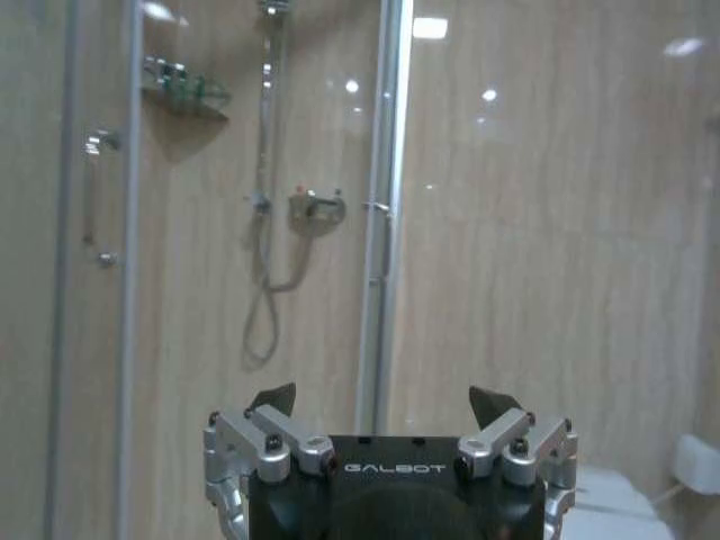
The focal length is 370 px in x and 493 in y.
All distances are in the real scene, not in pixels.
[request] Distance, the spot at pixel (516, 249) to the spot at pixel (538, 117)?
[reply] About 0.37 m.
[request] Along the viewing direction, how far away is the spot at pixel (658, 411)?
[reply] About 1.33 m.
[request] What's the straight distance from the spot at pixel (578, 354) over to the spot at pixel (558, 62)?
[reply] About 0.81 m.
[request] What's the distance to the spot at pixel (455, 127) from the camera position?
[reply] About 1.37 m.
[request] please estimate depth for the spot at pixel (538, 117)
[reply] About 1.35 m.
